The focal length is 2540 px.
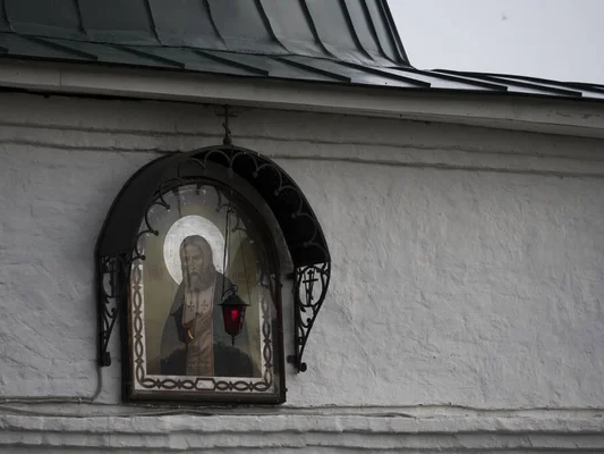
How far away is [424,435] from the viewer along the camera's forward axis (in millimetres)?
12574

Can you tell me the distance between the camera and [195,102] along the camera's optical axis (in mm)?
12405

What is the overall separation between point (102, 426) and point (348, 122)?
2336mm

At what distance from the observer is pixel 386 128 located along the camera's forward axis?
1307 cm

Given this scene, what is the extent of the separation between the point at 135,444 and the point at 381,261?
6.36ft

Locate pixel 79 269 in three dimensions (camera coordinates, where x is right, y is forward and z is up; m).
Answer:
(-1.04, 11.90, -0.20)

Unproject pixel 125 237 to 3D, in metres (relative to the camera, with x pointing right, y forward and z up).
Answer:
(-0.81, 11.64, -0.05)

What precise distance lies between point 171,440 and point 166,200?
123 centimetres

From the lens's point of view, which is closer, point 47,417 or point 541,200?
point 47,417

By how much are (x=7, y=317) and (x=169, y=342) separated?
830 mm

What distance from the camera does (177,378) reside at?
470 inches

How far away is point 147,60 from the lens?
39.1ft

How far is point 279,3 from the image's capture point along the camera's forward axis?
45.3 feet

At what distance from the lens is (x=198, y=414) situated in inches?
471

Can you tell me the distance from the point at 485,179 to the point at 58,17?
2.45 meters

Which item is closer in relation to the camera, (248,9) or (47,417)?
(47,417)

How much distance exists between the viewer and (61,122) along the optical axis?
12049mm

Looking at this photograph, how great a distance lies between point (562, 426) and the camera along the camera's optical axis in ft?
42.6

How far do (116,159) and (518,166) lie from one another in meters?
2.41

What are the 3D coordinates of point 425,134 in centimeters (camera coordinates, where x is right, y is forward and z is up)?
(64, 1320, 48)
